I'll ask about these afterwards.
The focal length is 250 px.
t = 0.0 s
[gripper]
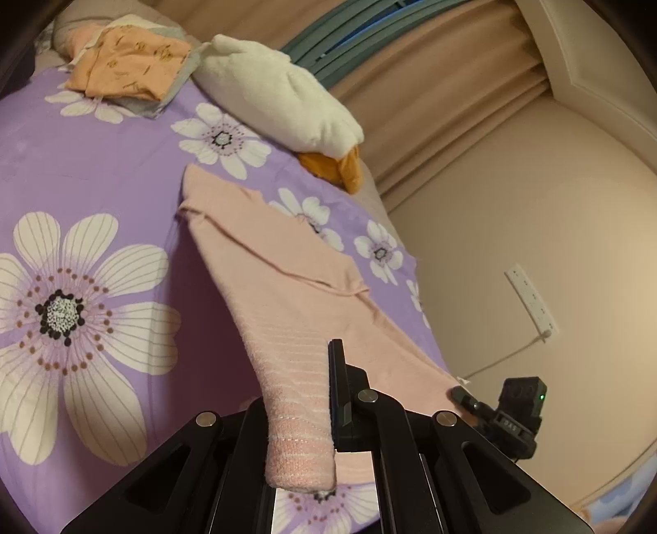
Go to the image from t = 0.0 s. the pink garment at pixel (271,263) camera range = 37.5 cm
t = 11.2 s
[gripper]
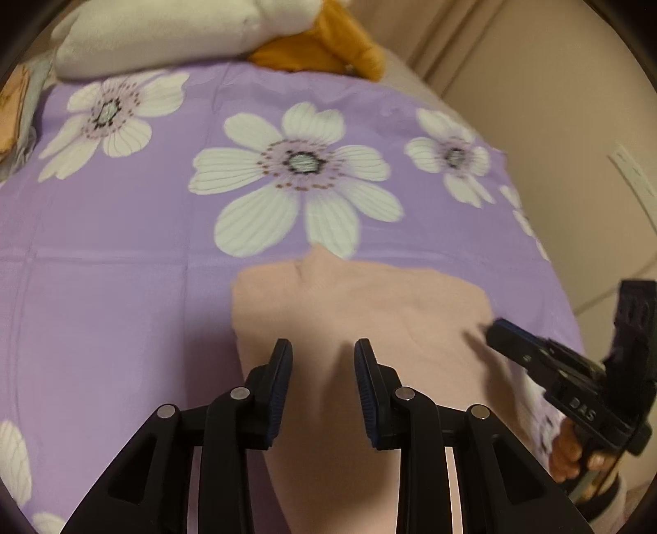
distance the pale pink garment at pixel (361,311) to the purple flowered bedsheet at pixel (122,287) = 16.4 cm
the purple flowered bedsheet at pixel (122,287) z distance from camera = 13.4 cm
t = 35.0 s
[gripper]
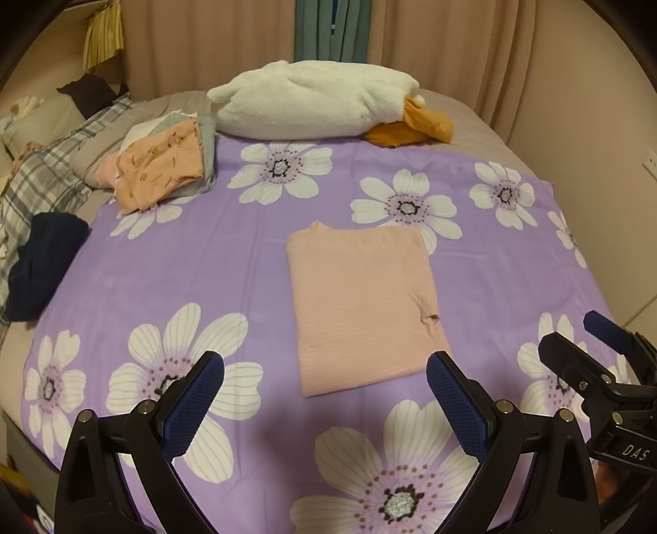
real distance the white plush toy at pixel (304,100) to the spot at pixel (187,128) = 28.4 cm
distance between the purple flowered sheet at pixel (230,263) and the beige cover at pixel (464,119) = 105.8 cm
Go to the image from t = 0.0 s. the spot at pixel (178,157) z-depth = 35.2 cm
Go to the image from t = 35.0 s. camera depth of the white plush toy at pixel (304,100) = 44.0 cm
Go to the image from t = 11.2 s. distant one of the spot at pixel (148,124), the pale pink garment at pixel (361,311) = the spot at pixel (148,124)
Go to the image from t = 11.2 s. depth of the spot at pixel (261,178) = 22.7 cm
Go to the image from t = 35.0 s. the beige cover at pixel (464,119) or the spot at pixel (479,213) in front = the spot at pixel (479,213)
